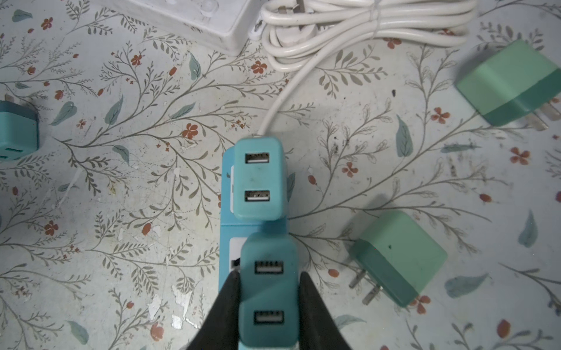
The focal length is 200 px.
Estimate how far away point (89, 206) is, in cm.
19.2
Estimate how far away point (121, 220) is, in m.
0.185
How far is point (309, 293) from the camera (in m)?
0.079
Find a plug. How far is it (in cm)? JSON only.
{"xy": [269, 316], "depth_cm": 8.1}
